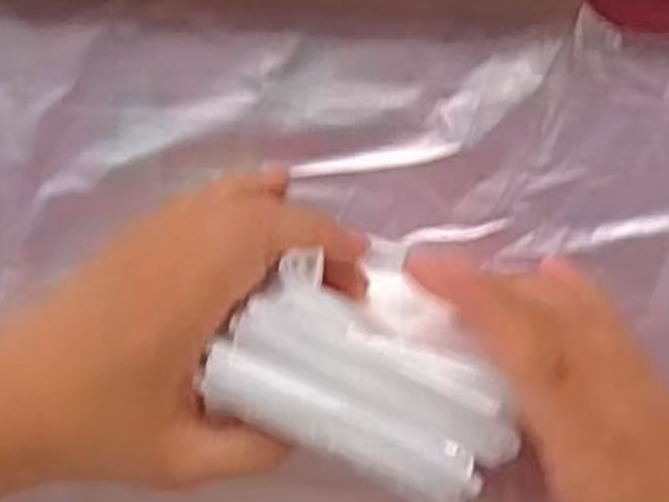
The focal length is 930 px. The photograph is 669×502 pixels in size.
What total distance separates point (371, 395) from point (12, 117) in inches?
6.55

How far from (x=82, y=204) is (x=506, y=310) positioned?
6.31 inches

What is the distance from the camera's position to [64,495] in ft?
1.150

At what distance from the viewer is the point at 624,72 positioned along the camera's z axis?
33.7 centimetres

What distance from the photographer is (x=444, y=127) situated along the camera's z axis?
33.8 cm

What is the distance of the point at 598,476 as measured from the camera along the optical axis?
0.884ft

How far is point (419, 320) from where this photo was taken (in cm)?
30.8

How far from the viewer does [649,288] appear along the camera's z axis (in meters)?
0.345

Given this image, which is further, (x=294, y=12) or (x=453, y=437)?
(x=294, y=12)

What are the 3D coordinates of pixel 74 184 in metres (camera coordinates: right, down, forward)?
(-0.096, -0.025, 0.339)

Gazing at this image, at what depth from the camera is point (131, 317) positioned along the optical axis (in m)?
0.278

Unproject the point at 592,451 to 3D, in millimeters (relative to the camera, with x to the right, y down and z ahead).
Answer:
(71, 55, 269)

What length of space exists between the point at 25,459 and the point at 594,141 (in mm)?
221

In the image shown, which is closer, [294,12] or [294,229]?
[294,229]

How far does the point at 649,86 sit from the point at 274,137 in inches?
5.38

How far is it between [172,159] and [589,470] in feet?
0.574

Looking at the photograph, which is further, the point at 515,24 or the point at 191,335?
the point at 515,24

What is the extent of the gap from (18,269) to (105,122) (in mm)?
63

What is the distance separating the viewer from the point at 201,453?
0.295m

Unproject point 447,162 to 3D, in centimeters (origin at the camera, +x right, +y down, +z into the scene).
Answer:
(4.1, -3.2, 33.8)

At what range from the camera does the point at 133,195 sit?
1.113 ft
